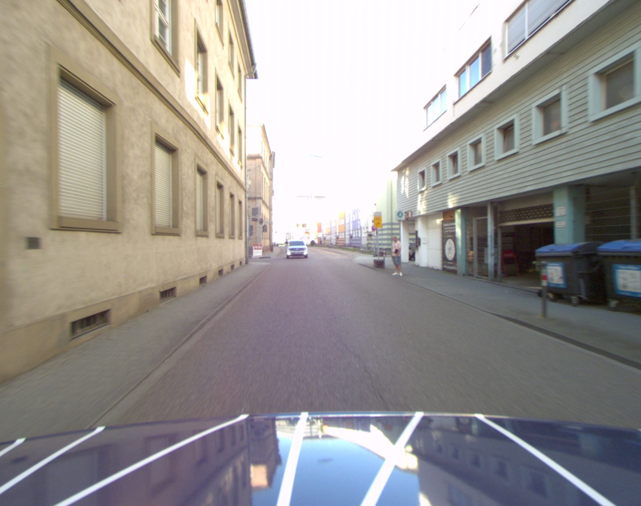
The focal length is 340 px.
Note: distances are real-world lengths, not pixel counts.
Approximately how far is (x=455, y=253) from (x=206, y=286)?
11.1 meters

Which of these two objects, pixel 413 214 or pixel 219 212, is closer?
pixel 219 212

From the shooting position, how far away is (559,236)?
31.4ft

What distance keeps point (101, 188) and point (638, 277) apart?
9.67 meters

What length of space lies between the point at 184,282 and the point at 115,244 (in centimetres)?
343

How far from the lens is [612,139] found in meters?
7.59

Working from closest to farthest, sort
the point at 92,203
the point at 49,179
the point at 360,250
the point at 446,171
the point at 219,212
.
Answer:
the point at 49,179 → the point at 92,203 → the point at 219,212 → the point at 446,171 → the point at 360,250

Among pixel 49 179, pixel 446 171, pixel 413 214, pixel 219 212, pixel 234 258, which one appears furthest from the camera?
pixel 413 214

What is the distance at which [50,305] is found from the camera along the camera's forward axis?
430cm

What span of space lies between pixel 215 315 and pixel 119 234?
261 centimetres

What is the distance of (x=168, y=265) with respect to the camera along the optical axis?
317 inches

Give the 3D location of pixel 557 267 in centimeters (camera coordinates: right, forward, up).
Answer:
(551, 823, -32)

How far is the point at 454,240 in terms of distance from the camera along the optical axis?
16.0m

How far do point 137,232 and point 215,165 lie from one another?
6.86 metres

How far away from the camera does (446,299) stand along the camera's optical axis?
9.62 meters

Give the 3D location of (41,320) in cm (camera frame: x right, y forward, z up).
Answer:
(-354, 417, -86)

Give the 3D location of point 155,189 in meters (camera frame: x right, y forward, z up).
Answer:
(-3.88, 7.75, 1.48)

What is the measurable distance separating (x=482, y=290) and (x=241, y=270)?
36.7ft

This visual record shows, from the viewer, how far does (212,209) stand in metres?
12.3

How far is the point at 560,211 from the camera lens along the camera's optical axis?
31.1ft

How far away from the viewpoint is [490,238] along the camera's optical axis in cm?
1312

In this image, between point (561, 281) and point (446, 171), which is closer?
point (561, 281)

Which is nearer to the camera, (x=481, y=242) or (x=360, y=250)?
(x=481, y=242)
